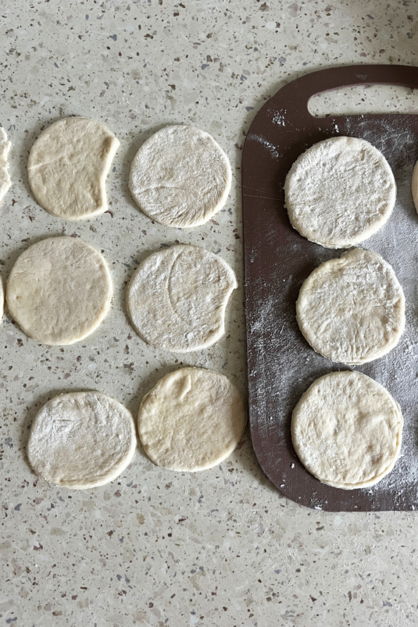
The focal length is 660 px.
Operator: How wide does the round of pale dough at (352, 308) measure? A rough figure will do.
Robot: The estimated width of the round of pale dough at (352, 308) is 84 mm.
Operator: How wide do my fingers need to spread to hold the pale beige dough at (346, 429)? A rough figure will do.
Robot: The breadth of the pale beige dough at (346, 429) is about 85 mm.
